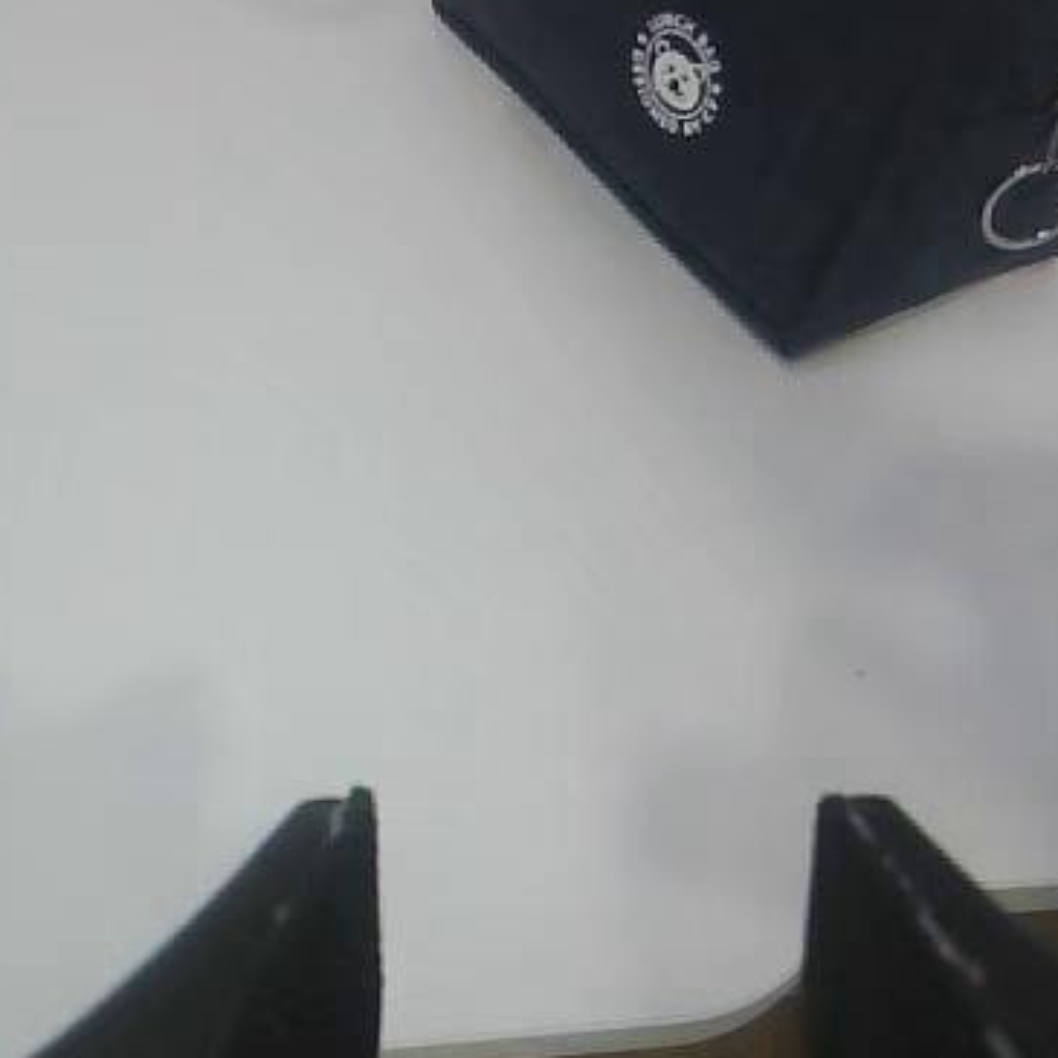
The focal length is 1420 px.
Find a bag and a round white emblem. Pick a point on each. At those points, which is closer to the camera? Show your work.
Bag: at (836, 79), depth ≈ 35.6 cm
Round white emblem: at (673, 56), depth ≈ 39.3 cm
Depths: 35.6 < 39.3
Answer: bag
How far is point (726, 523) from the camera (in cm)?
37.8
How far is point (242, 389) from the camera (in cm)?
39.5
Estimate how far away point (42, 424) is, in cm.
38.3
